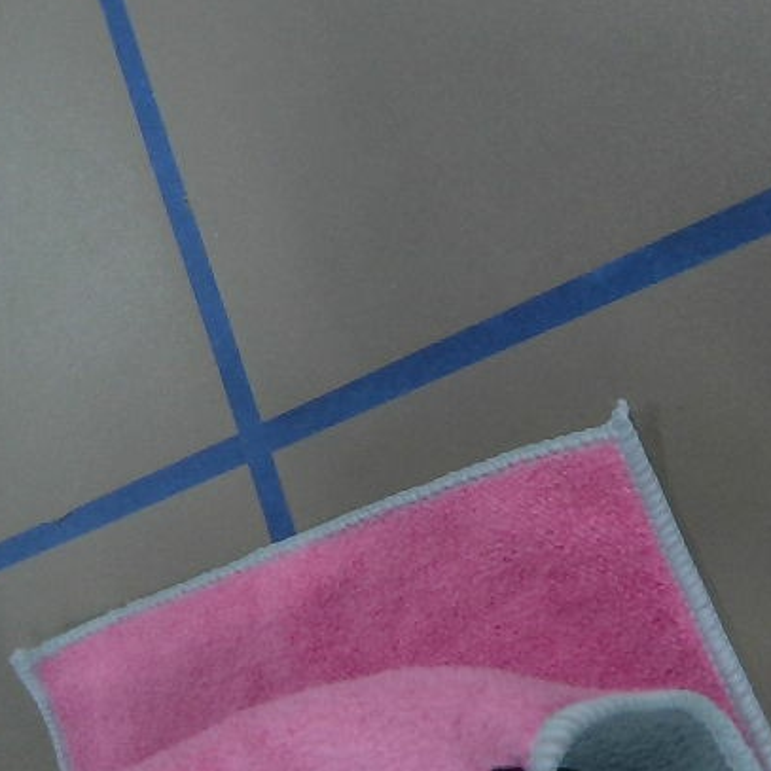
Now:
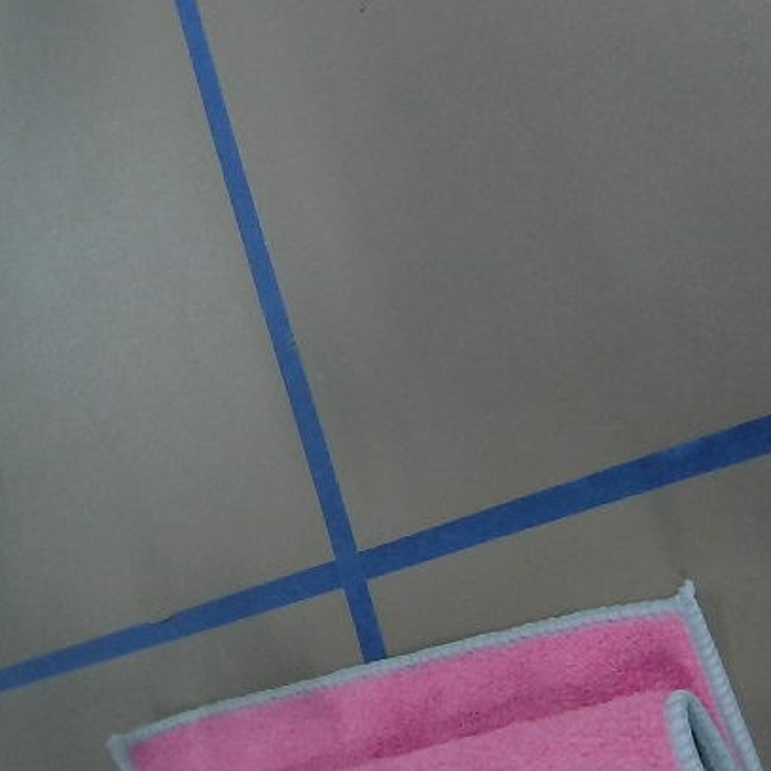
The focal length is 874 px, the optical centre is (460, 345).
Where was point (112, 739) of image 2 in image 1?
[17, 655]
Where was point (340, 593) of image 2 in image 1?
[244, 470]
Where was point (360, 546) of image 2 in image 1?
[264, 416]
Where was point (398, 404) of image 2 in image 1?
[302, 257]
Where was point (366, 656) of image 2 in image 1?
[274, 534]
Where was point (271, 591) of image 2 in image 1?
[174, 476]
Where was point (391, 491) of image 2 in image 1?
[296, 353]
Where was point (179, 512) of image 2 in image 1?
[75, 400]
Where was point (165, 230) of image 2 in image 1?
[51, 94]
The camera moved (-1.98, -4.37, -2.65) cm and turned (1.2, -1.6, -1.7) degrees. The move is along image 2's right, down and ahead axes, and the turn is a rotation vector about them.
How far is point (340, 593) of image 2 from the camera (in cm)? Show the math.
Same point in image 1: (244, 470)
Lens distortion: small
With the camera's turn undone = (244, 470) rotated by (-1.2, 1.6, 1.7) degrees = (265, 482)
Shift in y = 482 − 593 = -111 px
Pixels from centre = 482 − 345 = 137 px
Depth = (focal length × move down − pixels from centre × move ahead) ÷ shift = (874 × (-4.37) − 137 × (-2.65)) ÷ (-111) = (-3819.38 − (-363.05)) ÷ (-111) = -3456.33 ÷ (-111) = 31.1 cm
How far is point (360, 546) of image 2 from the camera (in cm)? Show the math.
Same point in image 1: (264, 416)
Lens distortion: small
With the camera's turn undone = (264, 416) rotated by (-1.2, 1.6, 1.7) degrees = (287, 429)
Shift in y = 429 − 546 = -117 px
Pixels from centre = 429 − 345 = 84 px
Depth = (focal length × move down − pixels from centre × move ahead) ÷ shift = (874 × (-4.37) − 84 × (-2.65)) ÷ (-117) = (-3819.38 − (-222.6)) ÷ (-117) = -3596.78 ÷ (-117) = 30.7 cm
